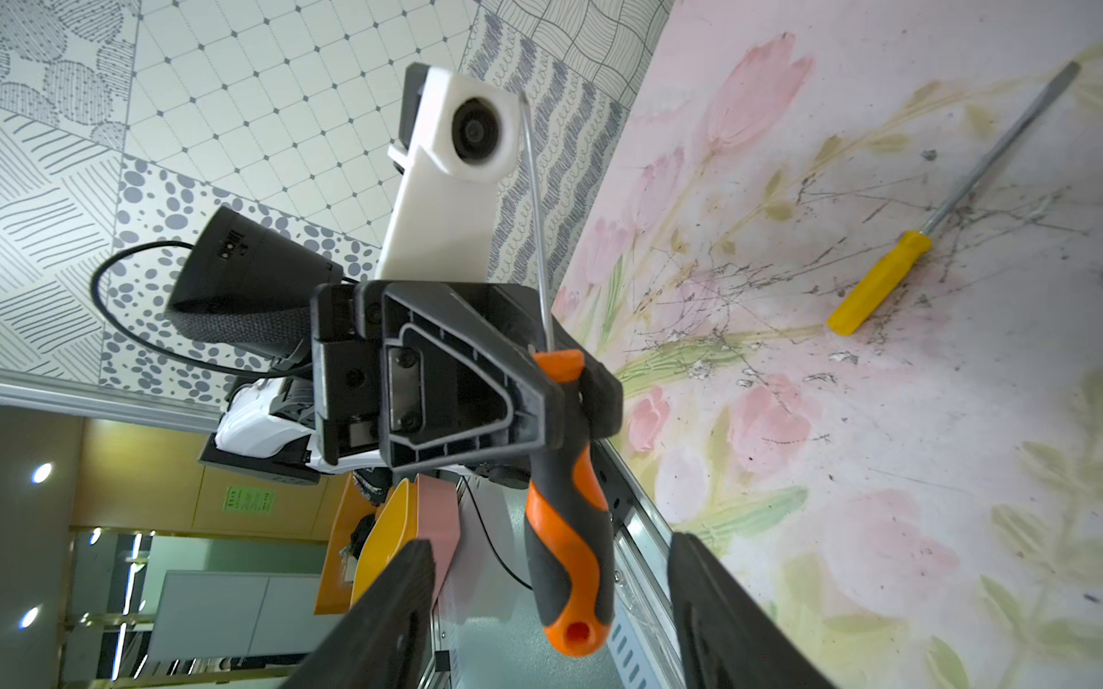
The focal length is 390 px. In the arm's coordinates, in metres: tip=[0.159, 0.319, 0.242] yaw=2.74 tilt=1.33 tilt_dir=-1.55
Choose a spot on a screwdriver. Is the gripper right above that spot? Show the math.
Screwdriver: pixel (567, 524)
Where the gripper would land: (946, 601)
Gap right in the image ≈ -0.006 m
Gap up in the image ≈ 0.008 m
Image right, in the arm's axes = (cos(yaw), sin(yaw)) = (cos(2.74), sin(2.74)) = (-0.920, 0.391)
Image up, in the arm's axes = (-sin(yaw), cos(yaw)) = (-0.391, -0.920)
Move = gap right × image right + gap up × image up = -0.006 × (-0.920, 0.391) + 0.008 × (-0.391, -0.920) = (0.002, -0.010) m
Target = tip + move = (0.159, 0.319) + (0.002, -0.010) = (0.161, 0.309) m
Distance to move = √(0.002² + (-0.010)²) = 0.010 m
Lined up (within 0.02 m)? 0.010 < 0.02, so yes
